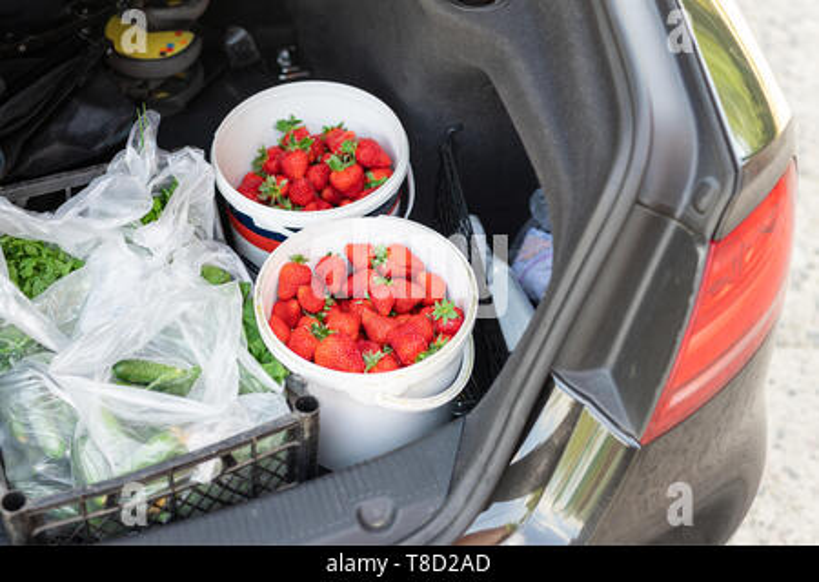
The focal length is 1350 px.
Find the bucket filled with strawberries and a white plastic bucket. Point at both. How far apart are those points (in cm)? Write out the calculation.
Bucket filled with strawberries: pixel (370, 328), depth ≈ 150.3 cm
White plastic bucket: pixel (370, 384), depth ≈ 140.6 cm
Difference across the image ≈ 5.6 cm
Depth difference = 150.3 - 140.6 = 9.7 cm
Total distance = √(difference across the image² + depth difference²) = √(5.6² + 9.7²) = 11.2 cm
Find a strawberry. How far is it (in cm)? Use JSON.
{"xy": [339, 353], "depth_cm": 143.7}
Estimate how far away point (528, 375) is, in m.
1.224
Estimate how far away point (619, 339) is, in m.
1.172
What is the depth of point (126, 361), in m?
1.421
